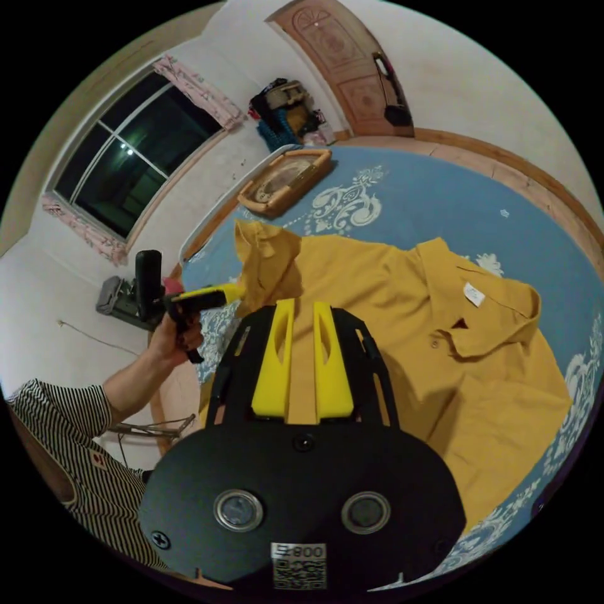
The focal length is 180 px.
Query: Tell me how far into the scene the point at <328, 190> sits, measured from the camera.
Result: I'd say 24.8 inches.
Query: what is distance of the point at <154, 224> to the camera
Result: Its depth is about 95.0 inches.
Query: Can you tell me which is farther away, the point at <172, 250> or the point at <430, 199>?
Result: It's the point at <172, 250>.
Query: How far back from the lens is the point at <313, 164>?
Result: I'd say 24.7 inches.
